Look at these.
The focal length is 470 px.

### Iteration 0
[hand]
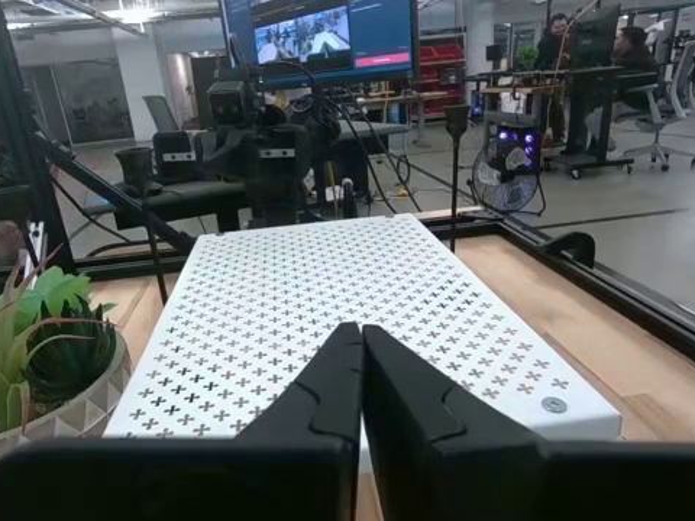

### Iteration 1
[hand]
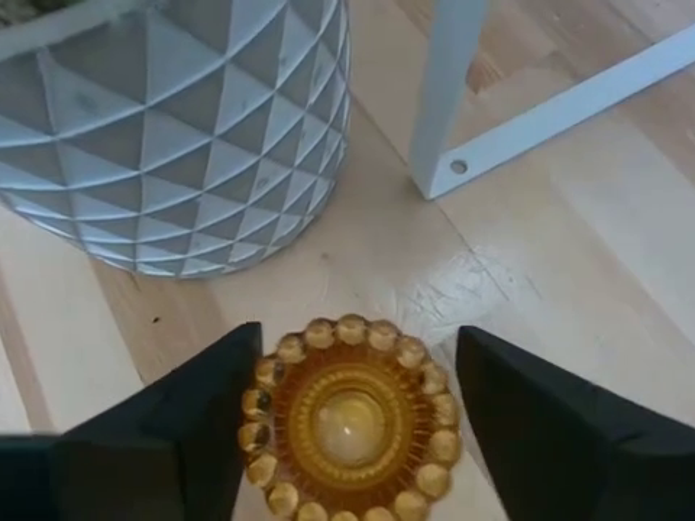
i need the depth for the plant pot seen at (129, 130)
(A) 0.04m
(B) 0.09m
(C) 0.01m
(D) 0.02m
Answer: (B) 0.09m
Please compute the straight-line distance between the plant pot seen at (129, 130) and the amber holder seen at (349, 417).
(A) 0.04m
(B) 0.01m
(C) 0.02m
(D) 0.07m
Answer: (D) 0.07m
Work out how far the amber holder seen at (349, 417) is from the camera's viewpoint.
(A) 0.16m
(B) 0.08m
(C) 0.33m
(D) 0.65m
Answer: (B) 0.08m
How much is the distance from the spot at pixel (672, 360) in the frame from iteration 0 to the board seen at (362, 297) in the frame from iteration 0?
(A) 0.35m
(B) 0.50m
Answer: (A) 0.35m
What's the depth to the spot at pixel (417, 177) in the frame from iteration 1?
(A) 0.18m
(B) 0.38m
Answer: (A) 0.18m
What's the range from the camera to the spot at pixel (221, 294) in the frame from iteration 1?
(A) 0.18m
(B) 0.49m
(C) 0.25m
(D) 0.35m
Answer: (A) 0.18m
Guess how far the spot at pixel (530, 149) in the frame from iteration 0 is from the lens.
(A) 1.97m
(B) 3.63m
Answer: (B) 3.63m
